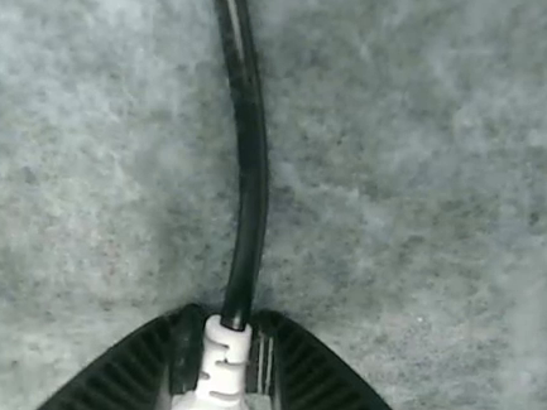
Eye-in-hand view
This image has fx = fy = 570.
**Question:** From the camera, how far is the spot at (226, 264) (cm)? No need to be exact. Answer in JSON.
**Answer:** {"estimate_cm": 11}

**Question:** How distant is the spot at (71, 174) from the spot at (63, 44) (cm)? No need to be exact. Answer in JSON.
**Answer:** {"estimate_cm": 2}

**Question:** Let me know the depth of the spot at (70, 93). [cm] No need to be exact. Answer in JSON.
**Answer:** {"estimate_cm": 10}

